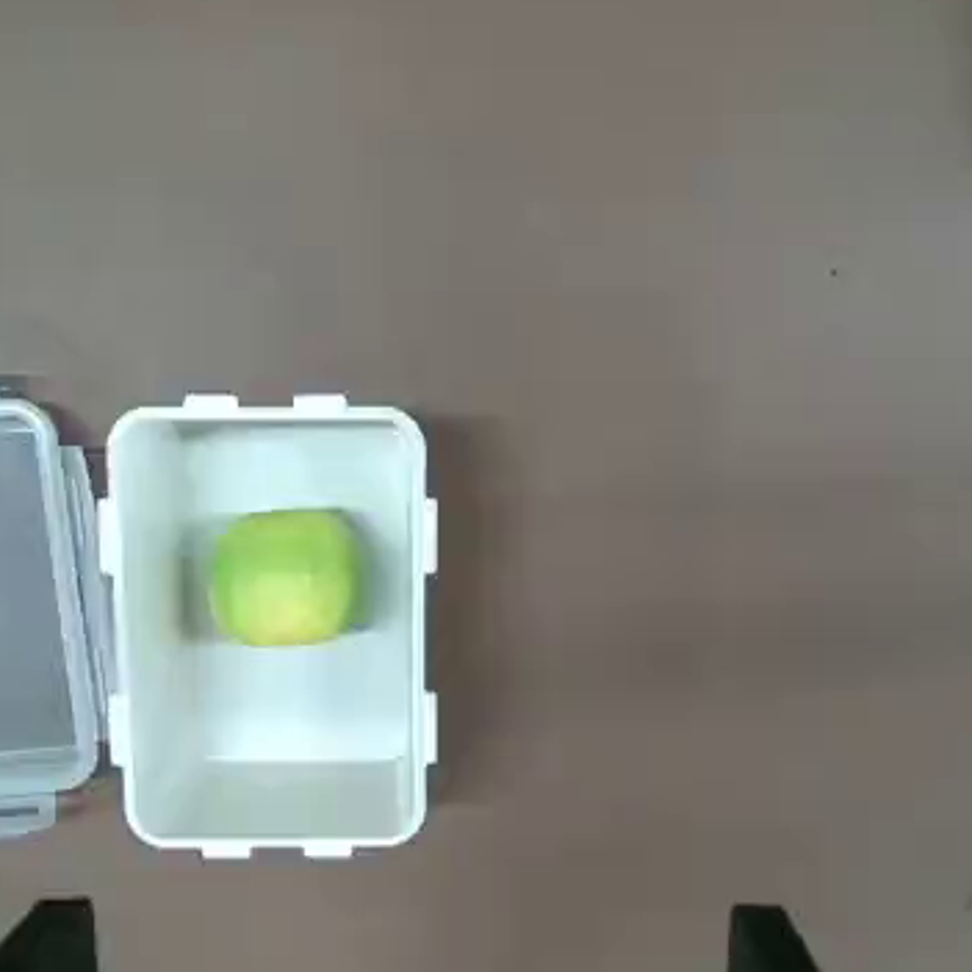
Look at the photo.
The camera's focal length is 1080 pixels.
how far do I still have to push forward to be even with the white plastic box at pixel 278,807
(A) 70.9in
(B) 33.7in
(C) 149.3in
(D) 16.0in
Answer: (D) 16.0in
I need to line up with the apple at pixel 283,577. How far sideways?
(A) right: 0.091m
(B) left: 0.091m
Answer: (B) left: 0.091m
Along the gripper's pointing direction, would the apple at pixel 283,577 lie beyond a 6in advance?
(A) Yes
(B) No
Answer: (A) Yes
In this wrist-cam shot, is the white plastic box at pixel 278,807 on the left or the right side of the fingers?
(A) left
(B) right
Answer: (A) left
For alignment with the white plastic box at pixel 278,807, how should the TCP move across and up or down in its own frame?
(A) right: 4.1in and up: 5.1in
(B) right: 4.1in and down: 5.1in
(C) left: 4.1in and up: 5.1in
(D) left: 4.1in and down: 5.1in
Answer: (D) left: 4.1in and down: 5.1in
